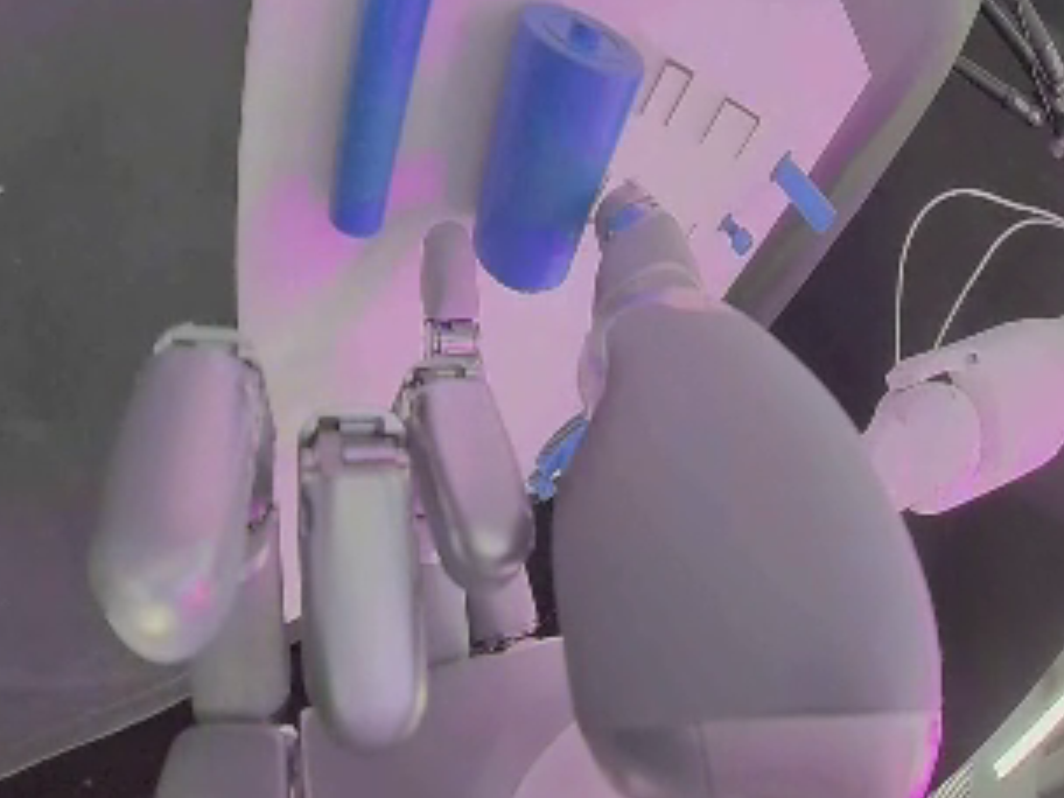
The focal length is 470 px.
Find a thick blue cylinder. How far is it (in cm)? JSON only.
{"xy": [568, 89], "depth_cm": 9.8}
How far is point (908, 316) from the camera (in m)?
0.617
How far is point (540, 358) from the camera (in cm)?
25.1
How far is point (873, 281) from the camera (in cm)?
64.9
